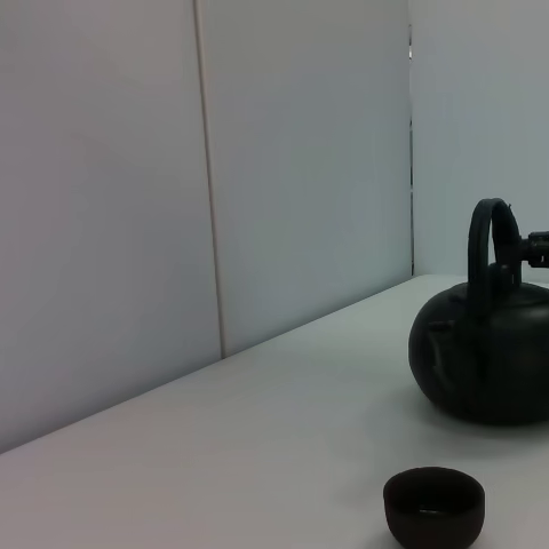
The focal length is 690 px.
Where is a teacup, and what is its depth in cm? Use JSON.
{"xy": [435, 502], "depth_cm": 37.6}
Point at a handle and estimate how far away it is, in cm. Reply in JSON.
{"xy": [484, 228], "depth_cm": 47.9}
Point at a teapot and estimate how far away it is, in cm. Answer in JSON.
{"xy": [501, 356], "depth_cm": 45.7}
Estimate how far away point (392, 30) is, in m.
0.885
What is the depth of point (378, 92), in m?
0.866
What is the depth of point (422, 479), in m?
0.373
